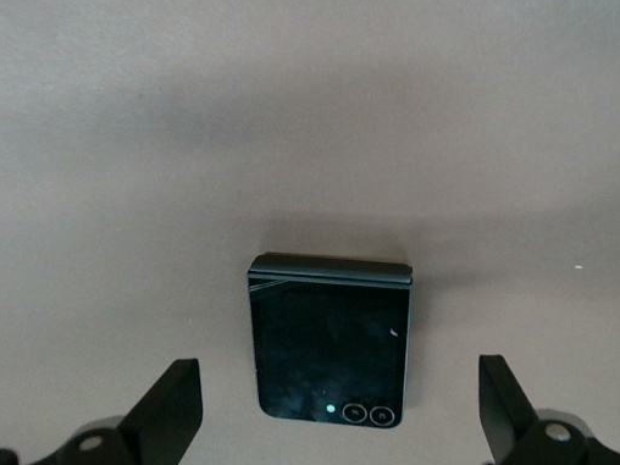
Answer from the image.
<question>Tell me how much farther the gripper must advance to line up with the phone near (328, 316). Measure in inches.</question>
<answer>About 1.6 in.</answer>
